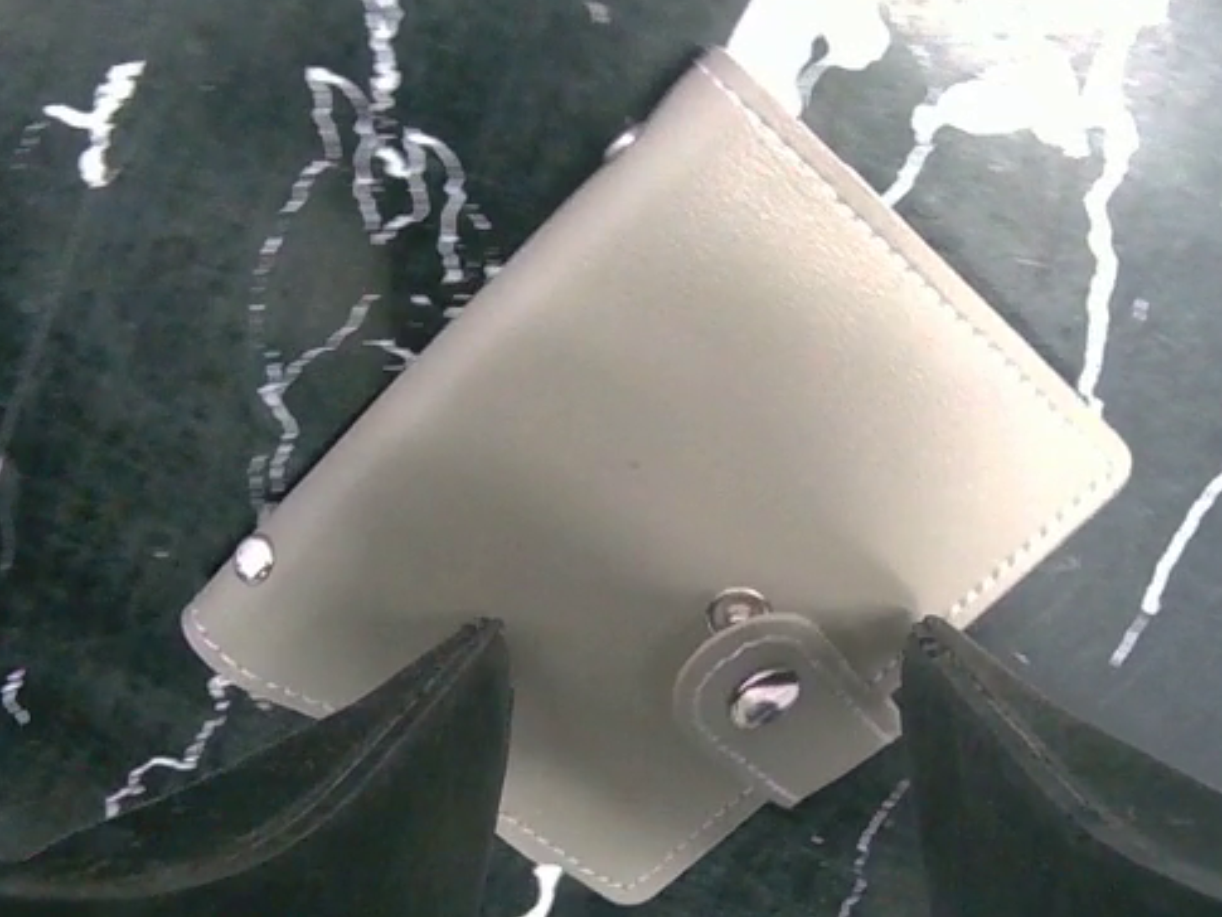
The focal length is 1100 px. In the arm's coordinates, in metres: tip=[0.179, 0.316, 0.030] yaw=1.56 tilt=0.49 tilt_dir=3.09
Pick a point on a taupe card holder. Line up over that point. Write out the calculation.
Taupe card holder: at (726, 452)
Going straight down, the gripper lands at: (702, 616)
Gap right in the image ≈ 0.004 m
Gap up in the image ≈ 0.024 m
Image right, in the arm's axes = (cos(yaw), sin(yaw)) = (cos(1.56), sin(1.56)) = (0.011, 1.000)
Image up, in the arm's axes = (-sin(yaw), cos(yaw)) = (-1.000, 0.011)
Move = gap right * image right + gap up * image up = 0.004 * (0.011, 1.000) + 0.024 * (-1.000, 0.011) = (-0.024, 0.004) m
Goal = tip + move = (0.179, 0.316) + (-0.024, 0.004) = (0.155, 0.320) m
Length of the move = sqrt((-0.024)^2 + 0.004^2) = 0.024 m
Lined up already (within 0.02 m)? 0.024 >= 0.02, so no
